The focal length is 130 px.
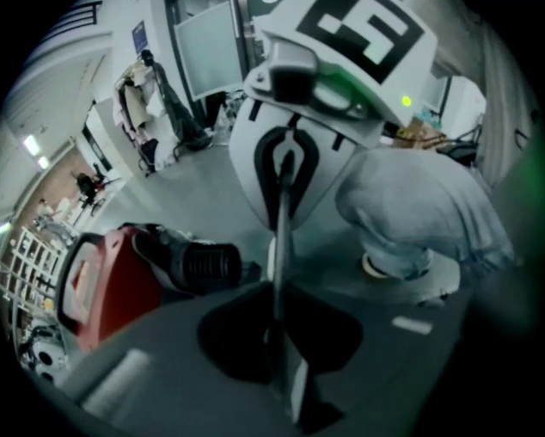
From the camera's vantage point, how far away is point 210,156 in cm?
121.8

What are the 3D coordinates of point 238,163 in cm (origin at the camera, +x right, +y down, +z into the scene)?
(-3.1, -5.0, 11.1)

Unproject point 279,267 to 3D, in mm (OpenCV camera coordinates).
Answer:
(6, 38, 94)

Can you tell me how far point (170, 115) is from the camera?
97.6cm

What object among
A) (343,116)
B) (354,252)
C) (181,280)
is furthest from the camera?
(354,252)

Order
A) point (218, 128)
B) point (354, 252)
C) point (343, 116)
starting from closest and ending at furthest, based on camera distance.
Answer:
1. point (343, 116)
2. point (354, 252)
3. point (218, 128)

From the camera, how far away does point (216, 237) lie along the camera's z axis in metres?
0.597

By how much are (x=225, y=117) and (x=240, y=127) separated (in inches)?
58.15

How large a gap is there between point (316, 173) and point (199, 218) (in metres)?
0.742

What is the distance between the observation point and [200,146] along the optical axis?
1.378 m

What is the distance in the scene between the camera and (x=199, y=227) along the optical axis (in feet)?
2.137

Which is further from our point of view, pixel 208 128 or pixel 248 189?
pixel 208 128

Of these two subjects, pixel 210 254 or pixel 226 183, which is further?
pixel 226 183

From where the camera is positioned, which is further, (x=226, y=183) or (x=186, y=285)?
(x=226, y=183)

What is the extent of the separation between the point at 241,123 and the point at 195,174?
120.1cm

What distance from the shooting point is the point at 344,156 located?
0.103 meters

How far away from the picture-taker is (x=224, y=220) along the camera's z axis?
0.656m

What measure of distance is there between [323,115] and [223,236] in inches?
23.83

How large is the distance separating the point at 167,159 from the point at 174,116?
1.790 feet

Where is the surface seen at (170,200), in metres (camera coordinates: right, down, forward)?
(-0.802, -0.140, 0.862)

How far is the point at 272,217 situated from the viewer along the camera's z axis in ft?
0.421

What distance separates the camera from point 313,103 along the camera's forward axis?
0.081 metres

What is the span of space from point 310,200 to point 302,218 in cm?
2.0
